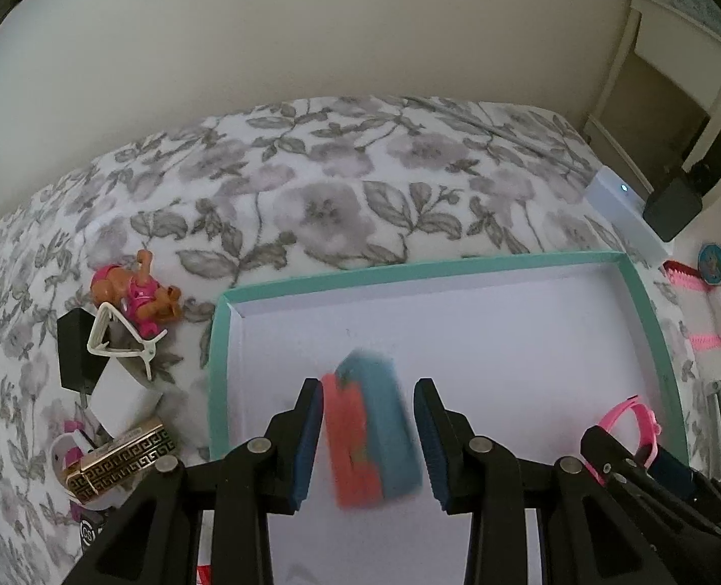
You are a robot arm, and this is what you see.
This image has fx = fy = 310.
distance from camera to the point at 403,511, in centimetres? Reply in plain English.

Along the camera's viewing axis, the point at 403,511 is 12.9 cm out.

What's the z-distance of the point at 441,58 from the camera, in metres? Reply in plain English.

The point at 441,58 appears at a camera distance of 0.307 m.

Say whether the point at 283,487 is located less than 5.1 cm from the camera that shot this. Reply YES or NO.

NO

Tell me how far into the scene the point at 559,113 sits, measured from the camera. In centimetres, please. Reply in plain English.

The point at 559,113 sits 36.1 cm from the camera.

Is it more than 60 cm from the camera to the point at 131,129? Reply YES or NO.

NO

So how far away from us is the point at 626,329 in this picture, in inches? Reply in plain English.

The distance from the camera to the point at 626,329 is 6.8 in.

